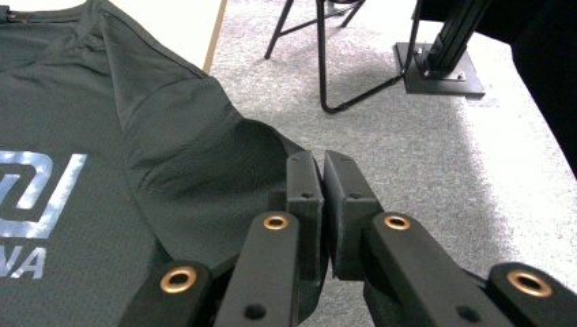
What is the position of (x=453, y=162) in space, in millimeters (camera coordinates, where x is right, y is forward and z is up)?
(570, 1006, 5)

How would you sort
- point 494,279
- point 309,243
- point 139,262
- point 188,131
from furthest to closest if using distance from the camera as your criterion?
1. point 188,131
2. point 139,262
3. point 309,243
4. point 494,279

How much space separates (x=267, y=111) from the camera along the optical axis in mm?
1119

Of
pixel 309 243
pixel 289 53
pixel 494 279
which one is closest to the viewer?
pixel 494 279

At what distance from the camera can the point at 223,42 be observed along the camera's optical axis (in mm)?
1334

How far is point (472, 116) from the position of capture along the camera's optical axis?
1124 mm

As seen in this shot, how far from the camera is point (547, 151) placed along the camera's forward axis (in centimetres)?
105.3

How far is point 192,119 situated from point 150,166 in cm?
4.3

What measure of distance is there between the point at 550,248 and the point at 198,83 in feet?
3.60

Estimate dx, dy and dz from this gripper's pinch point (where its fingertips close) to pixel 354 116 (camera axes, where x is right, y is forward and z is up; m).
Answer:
(0.244, 1.001, 0.188)

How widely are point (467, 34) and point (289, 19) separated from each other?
767 mm

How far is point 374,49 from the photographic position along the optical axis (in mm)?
1330

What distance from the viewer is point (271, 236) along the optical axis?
6.8cm

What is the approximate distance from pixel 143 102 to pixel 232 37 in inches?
49.95

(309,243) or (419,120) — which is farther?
(419,120)

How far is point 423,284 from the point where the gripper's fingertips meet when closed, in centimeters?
6.2

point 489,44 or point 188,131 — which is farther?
point 489,44

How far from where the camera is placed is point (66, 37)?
268 millimetres

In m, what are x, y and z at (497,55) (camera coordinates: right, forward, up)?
(0.955, 1.330, 0.496)

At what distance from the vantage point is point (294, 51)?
131.0 centimetres

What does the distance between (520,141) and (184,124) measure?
126.9 centimetres

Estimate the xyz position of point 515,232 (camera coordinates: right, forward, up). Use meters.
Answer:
(0.686, 0.882, -0.205)

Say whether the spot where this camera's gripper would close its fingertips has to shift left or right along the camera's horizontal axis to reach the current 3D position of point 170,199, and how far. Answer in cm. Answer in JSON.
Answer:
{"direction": "left", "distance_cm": 8.0}

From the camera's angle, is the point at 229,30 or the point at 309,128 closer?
the point at 309,128

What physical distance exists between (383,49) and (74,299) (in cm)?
142.5

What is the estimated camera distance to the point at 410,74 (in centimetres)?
121.6

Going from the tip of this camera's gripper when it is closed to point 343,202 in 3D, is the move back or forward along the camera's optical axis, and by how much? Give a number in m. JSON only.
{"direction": "back", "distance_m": 0.033}
